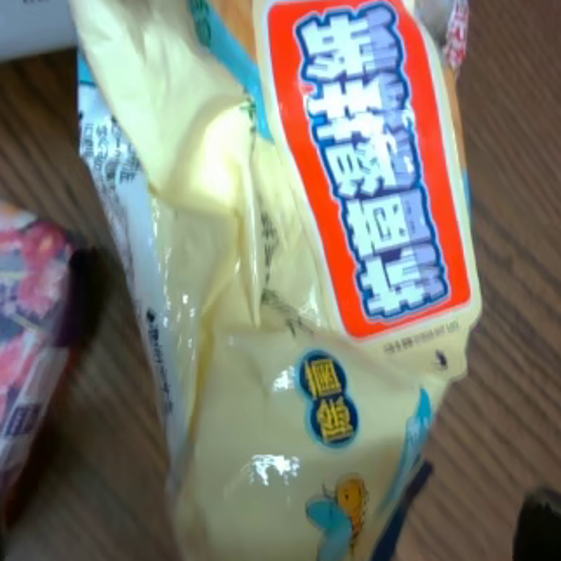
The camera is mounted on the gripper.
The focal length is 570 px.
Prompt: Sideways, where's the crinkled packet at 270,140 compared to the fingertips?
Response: Right 0.3 centimeters.

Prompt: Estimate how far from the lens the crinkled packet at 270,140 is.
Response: 13.4 centimeters.

